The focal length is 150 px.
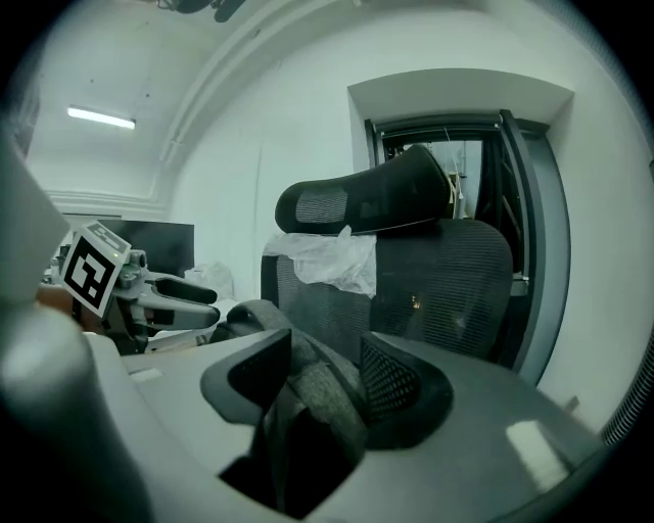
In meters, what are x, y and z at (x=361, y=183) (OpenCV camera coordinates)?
(0.076, -0.155, 0.301)

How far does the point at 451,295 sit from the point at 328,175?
52.8 centimetres

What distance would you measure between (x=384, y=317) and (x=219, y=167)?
5.219 ft

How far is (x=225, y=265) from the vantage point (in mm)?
957

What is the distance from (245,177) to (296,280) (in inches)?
33.58

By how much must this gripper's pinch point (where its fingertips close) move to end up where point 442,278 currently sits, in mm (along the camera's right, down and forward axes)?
(173, -23, 80)

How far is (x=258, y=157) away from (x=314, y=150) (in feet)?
1.402

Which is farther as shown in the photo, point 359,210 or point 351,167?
point 351,167

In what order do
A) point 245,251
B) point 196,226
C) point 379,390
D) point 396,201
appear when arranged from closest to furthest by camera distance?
1. point 379,390
2. point 396,201
3. point 245,251
4. point 196,226

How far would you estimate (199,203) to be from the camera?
1303mm

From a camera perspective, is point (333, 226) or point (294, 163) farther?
point (294, 163)

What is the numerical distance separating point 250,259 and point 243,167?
61.6 centimetres

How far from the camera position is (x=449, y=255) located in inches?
7.37

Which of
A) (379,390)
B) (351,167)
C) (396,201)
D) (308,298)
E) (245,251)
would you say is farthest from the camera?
(245,251)

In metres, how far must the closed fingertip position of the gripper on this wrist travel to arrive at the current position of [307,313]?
0.224

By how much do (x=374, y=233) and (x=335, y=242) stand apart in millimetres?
77

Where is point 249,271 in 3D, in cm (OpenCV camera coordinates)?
(-41.3, 7.6, 79.9)

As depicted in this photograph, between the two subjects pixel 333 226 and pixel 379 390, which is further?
pixel 333 226

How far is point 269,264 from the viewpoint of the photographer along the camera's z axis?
1.329 feet

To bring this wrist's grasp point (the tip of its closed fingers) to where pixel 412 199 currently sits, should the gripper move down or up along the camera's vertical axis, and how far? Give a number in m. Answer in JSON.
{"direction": "up", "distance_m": 0.142}

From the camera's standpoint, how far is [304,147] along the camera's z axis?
59.2 centimetres

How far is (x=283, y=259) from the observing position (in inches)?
14.54

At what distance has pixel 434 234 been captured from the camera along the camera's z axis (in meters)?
0.207

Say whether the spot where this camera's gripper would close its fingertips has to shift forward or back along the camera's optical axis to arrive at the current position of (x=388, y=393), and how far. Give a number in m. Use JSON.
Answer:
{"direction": "back", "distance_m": 0.045}

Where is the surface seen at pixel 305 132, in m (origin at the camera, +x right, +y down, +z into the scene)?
(-0.091, -0.570, 0.589)

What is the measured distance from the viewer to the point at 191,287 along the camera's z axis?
0.196 metres

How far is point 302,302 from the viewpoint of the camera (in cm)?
32.5
